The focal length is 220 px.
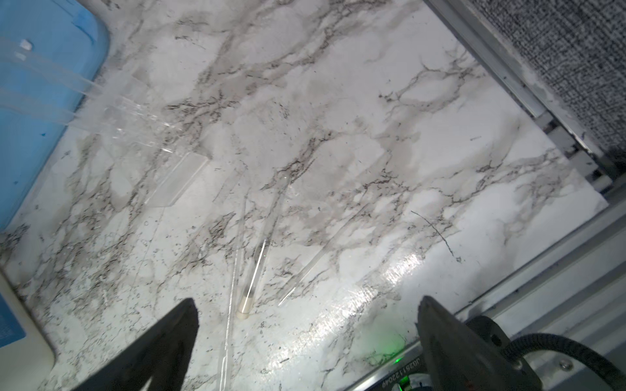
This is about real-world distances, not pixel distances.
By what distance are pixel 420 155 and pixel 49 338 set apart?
51.3 cm

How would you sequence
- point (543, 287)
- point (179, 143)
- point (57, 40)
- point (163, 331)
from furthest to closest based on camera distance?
point (57, 40)
point (179, 143)
point (543, 287)
point (163, 331)

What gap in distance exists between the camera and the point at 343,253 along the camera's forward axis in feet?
0.77

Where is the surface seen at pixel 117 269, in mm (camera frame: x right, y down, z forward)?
(-236, 98, 278)

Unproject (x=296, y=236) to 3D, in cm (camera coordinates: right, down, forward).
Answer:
(-0.9, 5.0, 24.3)

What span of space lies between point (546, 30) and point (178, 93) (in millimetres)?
402

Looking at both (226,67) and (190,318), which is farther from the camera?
(226,67)

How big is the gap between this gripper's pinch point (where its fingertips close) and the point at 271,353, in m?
0.19

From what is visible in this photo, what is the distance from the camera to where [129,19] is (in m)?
0.29

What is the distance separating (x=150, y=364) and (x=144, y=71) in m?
0.33

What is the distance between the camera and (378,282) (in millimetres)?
227

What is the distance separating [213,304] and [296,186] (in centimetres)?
16.2

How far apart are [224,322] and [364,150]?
0.792 ft

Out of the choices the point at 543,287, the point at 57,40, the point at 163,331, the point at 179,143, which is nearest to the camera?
the point at 163,331

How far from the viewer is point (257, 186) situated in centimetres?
25.2

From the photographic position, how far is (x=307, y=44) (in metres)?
0.25

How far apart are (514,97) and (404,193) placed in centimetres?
13.7

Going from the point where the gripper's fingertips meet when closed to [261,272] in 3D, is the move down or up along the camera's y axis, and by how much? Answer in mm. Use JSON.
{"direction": "down", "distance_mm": 39}

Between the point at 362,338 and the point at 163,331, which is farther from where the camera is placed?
the point at 362,338

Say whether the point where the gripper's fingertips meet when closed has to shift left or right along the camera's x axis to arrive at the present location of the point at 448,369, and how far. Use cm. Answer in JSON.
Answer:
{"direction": "right", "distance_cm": 5.3}

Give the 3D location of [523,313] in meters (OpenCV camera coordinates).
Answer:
(0.205, 0.110, 0.204)

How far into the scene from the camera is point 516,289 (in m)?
0.21

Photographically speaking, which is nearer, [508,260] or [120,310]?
[508,260]

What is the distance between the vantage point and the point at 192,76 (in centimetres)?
27.2

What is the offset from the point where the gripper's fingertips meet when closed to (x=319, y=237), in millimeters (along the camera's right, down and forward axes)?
(17, 0, 144)

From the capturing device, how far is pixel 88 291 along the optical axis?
28.3 centimetres

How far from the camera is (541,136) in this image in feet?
0.69
